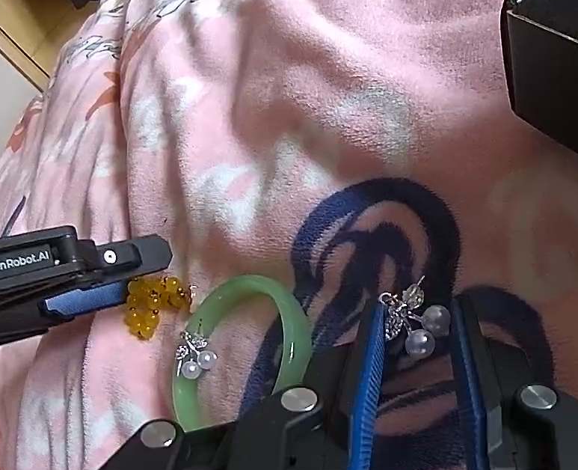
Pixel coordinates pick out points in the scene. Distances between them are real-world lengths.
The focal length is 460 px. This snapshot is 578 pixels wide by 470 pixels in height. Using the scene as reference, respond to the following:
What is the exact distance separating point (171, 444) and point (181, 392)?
122 mm

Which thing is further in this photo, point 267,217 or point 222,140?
point 222,140

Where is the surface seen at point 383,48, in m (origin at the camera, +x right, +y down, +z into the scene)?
(0.041, -0.086, 0.195)

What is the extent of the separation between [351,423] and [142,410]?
16.4cm

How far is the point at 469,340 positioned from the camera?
93mm

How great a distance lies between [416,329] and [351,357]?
0.051 m

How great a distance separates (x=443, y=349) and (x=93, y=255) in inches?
5.81

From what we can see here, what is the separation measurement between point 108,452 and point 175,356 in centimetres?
6.5

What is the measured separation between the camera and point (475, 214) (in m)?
0.137

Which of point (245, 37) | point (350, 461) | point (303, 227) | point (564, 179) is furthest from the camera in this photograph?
point (245, 37)

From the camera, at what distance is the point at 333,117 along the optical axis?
187 millimetres

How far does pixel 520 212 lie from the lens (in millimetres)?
125

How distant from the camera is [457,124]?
0.488ft

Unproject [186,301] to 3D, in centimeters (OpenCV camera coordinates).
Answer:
(-5.1, 3.2, 21.9)

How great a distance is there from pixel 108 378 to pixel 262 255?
11.9cm

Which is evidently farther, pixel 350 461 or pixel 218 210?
pixel 218 210

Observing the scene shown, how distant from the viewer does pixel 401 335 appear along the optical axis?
0.142 m

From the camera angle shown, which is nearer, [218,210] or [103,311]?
[218,210]

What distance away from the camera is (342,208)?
17.0 centimetres

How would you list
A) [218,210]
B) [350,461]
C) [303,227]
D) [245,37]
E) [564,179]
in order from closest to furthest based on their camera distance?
[350,461], [564,179], [303,227], [218,210], [245,37]

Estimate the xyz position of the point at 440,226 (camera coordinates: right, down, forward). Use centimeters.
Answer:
(5.0, -0.3, 14.6)

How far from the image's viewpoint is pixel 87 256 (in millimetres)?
185

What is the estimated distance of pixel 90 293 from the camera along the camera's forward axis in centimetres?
24.2
